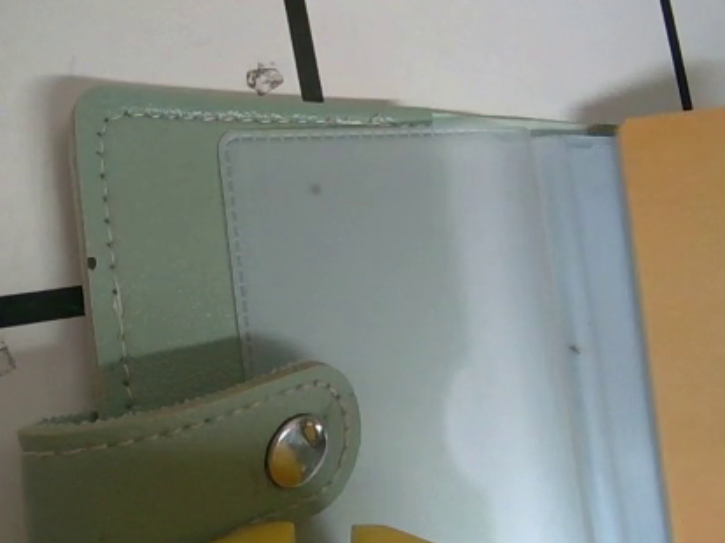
Can you tell how far the spot at pixel (200,370) is from the camera? I need it in cm. Answer in JSON. Answer: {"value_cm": 8.9}
Determine whether the spot at pixel (599,9) is positioned farther from the camera than the spot at pixel (554,466). Answer in JSON. Answer: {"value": true}
In this image, which is closer: the spot at pixel (140,370) or the spot at pixel (526,282)? Answer in JSON. Answer: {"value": "spot at pixel (140,370)"}
In this photo, does the spot at pixel (580,77) lie less than 30 centimetres from the point the shot was taken from? Answer in JSON. Answer: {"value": true}
Work out how far the spot at pixel (91,214) is from the camera's viewpoint. I need it in cm. Answer in JSON. Answer: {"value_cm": 8.6}
